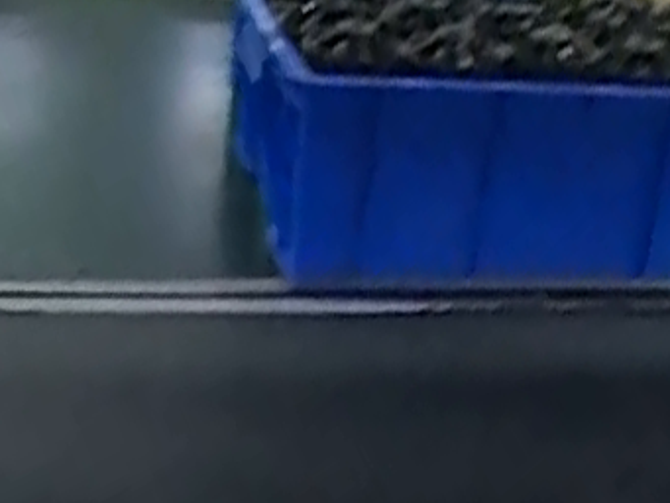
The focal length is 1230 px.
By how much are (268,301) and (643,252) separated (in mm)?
361

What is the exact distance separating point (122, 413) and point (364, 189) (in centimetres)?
34.5

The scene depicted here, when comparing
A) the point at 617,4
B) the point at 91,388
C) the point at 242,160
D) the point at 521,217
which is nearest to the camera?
the point at 91,388

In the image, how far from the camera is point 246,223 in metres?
1.511

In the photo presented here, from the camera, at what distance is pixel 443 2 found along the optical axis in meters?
1.129

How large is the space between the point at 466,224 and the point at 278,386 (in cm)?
30.6

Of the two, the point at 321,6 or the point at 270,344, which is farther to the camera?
the point at 321,6

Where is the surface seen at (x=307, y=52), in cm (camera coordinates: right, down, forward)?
(-2.5, -17.8, 109.6)

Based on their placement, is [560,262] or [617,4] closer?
[560,262]

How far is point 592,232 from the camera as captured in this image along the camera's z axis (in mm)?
1127

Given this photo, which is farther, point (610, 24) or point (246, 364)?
point (610, 24)

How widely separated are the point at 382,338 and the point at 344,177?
17.5 centimetres

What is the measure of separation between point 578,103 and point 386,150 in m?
0.173

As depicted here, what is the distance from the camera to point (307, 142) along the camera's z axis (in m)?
1.070

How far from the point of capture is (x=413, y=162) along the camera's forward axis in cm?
109.4

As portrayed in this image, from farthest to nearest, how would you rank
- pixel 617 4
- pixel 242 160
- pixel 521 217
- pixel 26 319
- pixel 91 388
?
pixel 242 160, pixel 617 4, pixel 521 217, pixel 26 319, pixel 91 388

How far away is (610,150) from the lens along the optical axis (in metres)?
1.087

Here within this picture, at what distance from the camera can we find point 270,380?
91.2 cm

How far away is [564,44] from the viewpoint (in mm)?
1071

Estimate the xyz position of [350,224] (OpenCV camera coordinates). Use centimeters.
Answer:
(1.4, -2.4, 112.7)

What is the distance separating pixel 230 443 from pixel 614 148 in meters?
0.433

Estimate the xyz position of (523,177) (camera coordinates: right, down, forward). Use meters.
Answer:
(0.171, -0.067, 1.109)

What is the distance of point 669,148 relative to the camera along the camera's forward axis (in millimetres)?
1087
